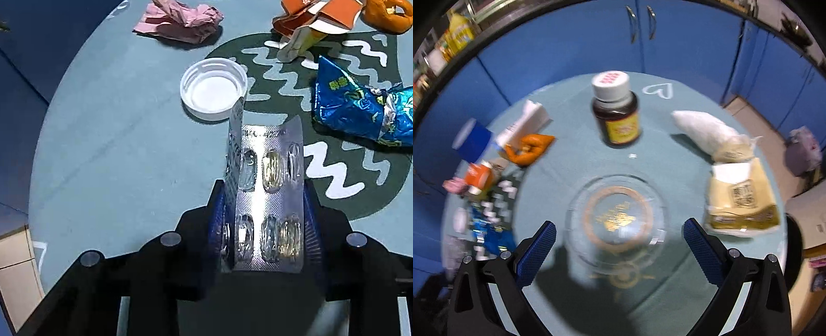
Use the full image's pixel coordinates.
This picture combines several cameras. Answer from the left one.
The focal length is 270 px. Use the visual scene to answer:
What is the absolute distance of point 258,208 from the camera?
0.121 m

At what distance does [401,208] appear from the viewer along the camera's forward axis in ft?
0.394

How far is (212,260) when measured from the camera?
0.082 metres

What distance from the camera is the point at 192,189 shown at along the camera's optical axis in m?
0.145

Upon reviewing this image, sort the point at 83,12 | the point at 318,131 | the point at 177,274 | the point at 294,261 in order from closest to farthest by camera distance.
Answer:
the point at 177,274 → the point at 294,261 → the point at 318,131 → the point at 83,12

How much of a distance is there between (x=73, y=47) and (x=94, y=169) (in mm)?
252

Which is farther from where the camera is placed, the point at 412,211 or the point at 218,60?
the point at 218,60

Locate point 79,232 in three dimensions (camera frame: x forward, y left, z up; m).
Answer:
(0.146, 0.076, -0.040)

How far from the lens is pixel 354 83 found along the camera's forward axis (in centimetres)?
12.6

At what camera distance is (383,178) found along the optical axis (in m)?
0.128

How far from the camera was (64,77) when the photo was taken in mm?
194

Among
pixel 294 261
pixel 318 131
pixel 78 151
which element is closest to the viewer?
pixel 294 261

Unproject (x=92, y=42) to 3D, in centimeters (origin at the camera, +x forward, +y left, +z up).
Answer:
(20.5, 10.5, 10.2)

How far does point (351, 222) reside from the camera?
124 mm

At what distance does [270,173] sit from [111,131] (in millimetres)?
103

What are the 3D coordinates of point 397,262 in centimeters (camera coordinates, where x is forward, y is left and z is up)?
(6.3, -5.5, -3.1)

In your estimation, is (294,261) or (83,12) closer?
(294,261)

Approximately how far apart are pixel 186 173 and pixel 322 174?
0.073 meters

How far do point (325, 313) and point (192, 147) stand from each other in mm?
113

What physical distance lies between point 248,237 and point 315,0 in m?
0.160

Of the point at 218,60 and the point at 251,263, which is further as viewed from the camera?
the point at 218,60

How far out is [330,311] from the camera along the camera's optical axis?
4.37 inches

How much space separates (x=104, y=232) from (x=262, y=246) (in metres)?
0.087
